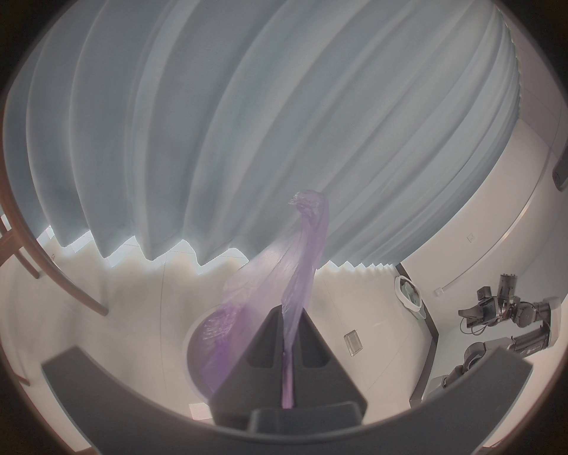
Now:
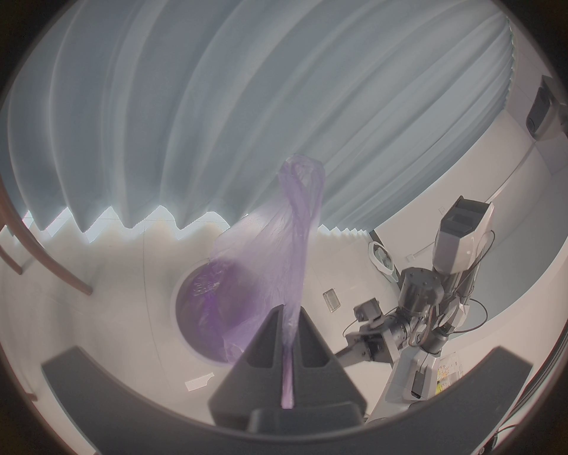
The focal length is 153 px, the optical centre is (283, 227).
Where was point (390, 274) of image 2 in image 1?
[418, 310]
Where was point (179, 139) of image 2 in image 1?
[202, 180]
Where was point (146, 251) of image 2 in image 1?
[165, 283]
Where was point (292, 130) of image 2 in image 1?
[317, 171]
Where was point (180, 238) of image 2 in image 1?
[200, 273]
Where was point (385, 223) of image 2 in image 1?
[411, 255]
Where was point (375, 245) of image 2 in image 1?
[402, 279]
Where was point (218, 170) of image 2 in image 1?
[241, 210]
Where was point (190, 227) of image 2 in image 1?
[211, 263]
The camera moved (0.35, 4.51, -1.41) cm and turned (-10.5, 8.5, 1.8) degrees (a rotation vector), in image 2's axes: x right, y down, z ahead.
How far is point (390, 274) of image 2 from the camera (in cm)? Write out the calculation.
Match in image 1: (418, 310)
Lens distortion: too large to triangulate
Depth ≈ 134.2 cm
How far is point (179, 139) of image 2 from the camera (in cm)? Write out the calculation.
Match in image 1: (202, 180)
Lens distortion: too large to triangulate
Depth ≈ 27.8 cm
